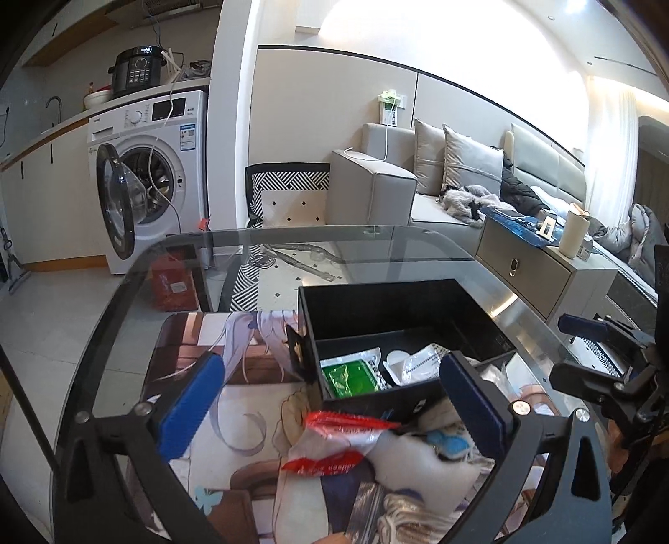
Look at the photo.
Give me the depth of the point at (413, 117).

1414 mm.

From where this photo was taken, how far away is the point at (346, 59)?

It's 1143 mm away.

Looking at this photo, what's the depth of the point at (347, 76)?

It's about 1209 mm away.

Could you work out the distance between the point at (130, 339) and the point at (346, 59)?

Roughly 1706 mm in a straight line.

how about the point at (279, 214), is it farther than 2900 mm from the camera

nope

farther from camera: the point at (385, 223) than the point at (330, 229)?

yep

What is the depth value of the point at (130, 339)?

I'd say 233 mm.

